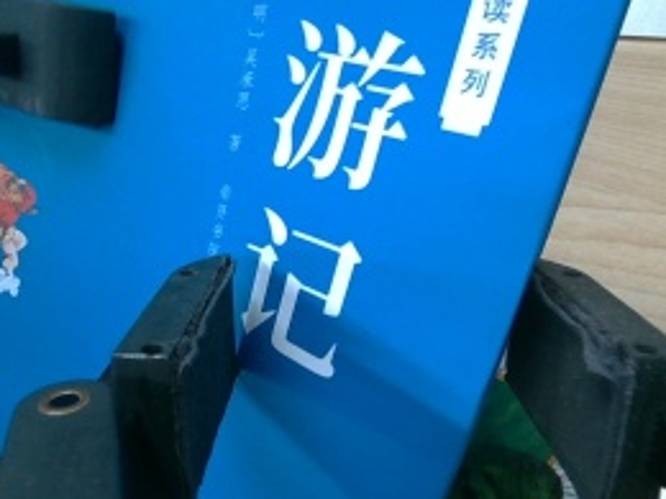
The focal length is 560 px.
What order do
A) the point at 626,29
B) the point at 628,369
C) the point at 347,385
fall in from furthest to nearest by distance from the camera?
1. the point at 626,29
2. the point at 347,385
3. the point at 628,369

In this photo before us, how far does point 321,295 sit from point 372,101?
1.20 inches

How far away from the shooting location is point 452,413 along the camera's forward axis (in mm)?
79

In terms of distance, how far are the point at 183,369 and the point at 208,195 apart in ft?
0.147

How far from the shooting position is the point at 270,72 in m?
0.087

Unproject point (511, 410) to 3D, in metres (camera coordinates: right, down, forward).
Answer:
(0.047, 0.043, 0.147)

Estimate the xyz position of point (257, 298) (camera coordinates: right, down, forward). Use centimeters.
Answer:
(-1.3, 0.8, 9.5)

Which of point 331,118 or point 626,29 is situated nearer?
point 331,118

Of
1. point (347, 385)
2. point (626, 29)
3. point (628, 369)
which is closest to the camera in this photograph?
point (628, 369)

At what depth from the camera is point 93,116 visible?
110 millimetres

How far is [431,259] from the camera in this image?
0.255 ft

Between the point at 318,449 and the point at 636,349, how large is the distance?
0.049 m

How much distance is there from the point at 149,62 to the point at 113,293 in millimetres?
47

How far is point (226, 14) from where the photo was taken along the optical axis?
88 mm

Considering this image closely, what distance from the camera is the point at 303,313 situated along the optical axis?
9.0 centimetres

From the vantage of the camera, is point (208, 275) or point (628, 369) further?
point (208, 275)

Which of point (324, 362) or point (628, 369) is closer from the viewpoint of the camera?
point (628, 369)

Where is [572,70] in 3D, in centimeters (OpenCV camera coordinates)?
(2.9, -2.2, 6.8)

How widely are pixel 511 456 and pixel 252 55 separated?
11.4 cm

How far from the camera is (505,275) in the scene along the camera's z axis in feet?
0.241

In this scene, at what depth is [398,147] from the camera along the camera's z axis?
7.9cm

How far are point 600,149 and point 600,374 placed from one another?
0.157 meters

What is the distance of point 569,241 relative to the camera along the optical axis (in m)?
0.186
